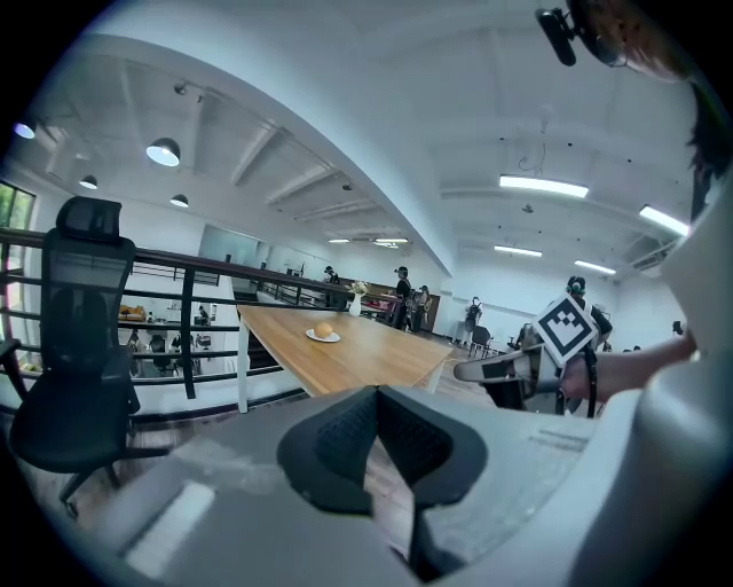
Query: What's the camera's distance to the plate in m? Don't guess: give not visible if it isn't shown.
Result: 0.74
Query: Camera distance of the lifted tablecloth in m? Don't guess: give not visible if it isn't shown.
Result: not visible
